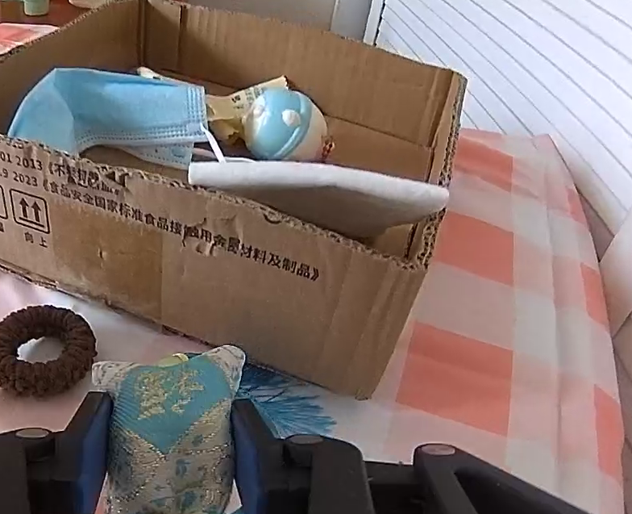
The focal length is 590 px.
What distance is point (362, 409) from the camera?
10.01 inches

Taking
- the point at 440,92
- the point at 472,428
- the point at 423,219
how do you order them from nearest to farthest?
the point at 423,219
the point at 472,428
the point at 440,92

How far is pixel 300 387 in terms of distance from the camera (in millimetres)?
256

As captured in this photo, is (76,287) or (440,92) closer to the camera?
(76,287)

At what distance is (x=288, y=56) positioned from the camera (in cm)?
42.5

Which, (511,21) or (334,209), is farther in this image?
(511,21)

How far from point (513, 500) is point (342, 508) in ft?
0.087

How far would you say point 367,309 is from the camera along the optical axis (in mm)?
219

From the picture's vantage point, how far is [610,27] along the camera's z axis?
17.48 inches

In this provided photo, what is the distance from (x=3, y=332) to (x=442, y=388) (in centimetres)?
19.7

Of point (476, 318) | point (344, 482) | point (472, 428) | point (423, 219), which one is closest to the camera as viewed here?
point (344, 482)

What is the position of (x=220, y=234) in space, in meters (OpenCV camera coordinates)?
(-0.035, -0.008, 0.218)

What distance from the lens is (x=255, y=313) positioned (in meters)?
0.236

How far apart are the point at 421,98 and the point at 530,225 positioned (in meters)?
0.117

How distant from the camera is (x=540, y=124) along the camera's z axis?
0.558 m

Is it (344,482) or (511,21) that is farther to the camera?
(511,21)

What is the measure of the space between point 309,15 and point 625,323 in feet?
2.780

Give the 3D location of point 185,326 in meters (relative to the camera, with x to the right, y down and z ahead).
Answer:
(-0.056, 0.030, 0.253)

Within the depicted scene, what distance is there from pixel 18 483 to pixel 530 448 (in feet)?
0.782

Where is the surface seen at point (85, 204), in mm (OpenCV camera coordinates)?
(-92, -22, 228)

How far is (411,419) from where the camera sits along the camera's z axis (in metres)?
0.256

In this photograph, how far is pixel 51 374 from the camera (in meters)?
0.217

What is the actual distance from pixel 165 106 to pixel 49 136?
0.067m
